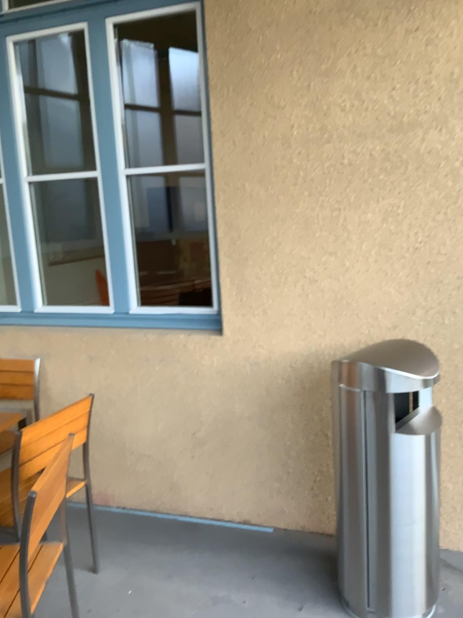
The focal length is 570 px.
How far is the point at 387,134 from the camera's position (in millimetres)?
2405

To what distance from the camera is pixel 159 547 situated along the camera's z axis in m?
2.81

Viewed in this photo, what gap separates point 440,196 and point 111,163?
1.66m

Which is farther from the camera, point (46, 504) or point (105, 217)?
point (105, 217)

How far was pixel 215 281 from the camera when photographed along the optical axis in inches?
111

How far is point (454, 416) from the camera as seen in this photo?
252cm

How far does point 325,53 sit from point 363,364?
1.34m

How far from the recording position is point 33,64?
175 inches

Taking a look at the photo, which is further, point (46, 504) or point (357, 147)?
point (357, 147)

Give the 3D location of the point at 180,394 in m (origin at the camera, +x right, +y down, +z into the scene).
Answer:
(-0.26, 0.44, 2.97)

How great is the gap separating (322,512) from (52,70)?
3.80 m

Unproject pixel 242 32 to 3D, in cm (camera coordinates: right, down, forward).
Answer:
(5, -122, 253)

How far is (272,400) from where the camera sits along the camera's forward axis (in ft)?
9.21

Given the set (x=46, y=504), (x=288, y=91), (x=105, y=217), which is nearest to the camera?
(x=46, y=504)

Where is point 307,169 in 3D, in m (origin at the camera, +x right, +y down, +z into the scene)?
(0.33, -0.62, 2.54)

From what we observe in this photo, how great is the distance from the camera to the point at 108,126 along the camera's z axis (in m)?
2.99

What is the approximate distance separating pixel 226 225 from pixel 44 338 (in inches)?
49.6

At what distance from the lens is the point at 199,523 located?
2.99m

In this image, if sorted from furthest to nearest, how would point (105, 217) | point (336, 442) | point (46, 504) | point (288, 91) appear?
point (105, 217)
point (288, 91)
point (336, 442)
point (46, 504)

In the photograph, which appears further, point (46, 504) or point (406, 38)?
point (406, 38)

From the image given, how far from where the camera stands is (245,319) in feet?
9.13

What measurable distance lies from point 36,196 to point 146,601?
330 centimetres

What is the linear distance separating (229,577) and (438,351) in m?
1.35
